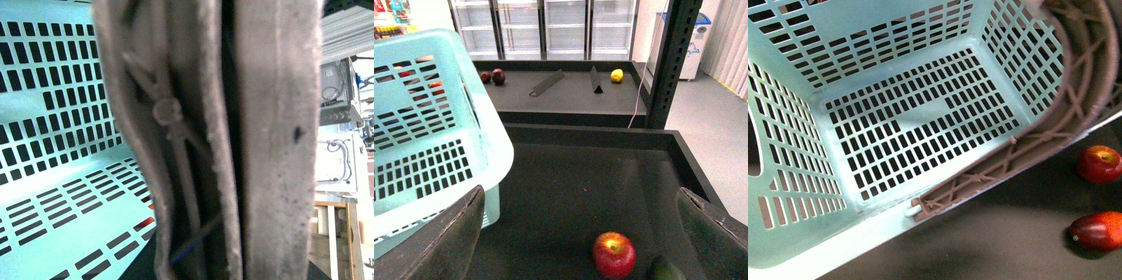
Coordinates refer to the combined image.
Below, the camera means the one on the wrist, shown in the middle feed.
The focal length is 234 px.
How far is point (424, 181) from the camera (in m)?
0.399
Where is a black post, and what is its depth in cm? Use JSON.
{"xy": [672, 58], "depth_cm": 64.9}
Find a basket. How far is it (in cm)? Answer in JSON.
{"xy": [433, 117], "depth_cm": 42.0}
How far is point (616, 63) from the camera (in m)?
1.441
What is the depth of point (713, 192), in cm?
53.6
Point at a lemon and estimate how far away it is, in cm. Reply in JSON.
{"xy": [616, 75], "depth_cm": 129.0}
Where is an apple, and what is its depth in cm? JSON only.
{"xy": [613, 254], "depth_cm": 42.8}
